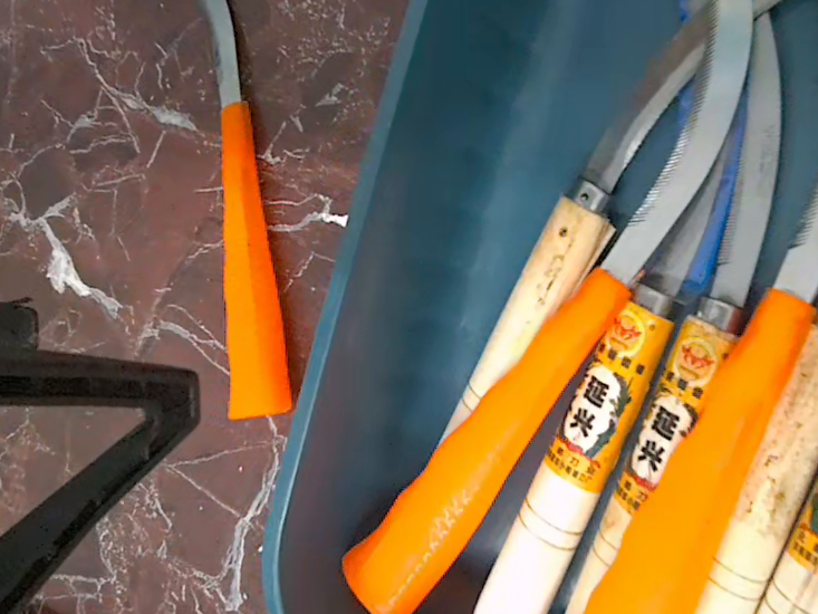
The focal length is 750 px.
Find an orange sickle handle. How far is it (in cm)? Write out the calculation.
Position in the image: (395, 566)
Endpoints: (363, 604), (624, 284)
Span in the image = √((624 − 363)² + (604 − 284)²) = 413 px
Real span ≈ 14.5 cm
Distance from the camera = focal length × real span ÷ span in the image = 750 × 14.5 ÷ 413 = 26.3 cm
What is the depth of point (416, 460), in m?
0.312
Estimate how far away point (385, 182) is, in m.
0.263
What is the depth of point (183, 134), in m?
0.403
